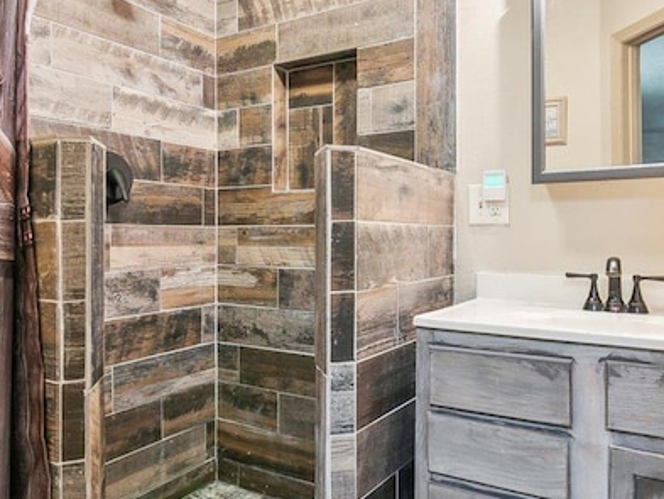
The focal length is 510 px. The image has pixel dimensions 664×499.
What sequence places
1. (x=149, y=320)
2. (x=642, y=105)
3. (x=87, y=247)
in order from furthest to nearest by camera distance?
(x=149, y=320) > (x=642, y=105) > (x=87, y=247)

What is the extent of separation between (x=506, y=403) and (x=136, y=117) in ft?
5.63

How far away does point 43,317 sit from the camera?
123 cm

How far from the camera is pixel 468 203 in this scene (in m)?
1.84

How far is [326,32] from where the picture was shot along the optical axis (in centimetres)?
212

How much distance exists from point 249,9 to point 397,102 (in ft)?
2.91

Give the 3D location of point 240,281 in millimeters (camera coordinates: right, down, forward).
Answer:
(-406, 143, 2339)

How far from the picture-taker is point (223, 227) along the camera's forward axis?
7.85 feet

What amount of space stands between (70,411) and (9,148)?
0.62 m

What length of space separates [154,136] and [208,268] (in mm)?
615

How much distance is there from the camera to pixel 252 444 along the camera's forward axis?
7.54ft

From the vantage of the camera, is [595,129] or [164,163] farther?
[164,163]

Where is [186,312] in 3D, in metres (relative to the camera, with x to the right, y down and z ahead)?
(-0.62, 0.27, 2.26)

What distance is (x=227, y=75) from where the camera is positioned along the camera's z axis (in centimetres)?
240

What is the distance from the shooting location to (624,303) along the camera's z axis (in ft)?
4.98

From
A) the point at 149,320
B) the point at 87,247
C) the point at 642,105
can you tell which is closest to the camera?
the point at 87,247

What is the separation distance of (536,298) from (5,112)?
5.22 feet

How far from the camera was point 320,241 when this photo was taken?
4.29ft

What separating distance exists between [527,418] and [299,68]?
1.72 m

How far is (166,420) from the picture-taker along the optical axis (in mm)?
2172

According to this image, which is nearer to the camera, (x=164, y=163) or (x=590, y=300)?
(x=590, y=300)

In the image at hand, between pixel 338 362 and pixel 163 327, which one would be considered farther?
pixel 163 327

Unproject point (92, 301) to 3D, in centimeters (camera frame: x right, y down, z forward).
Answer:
(-56, 12, 123)
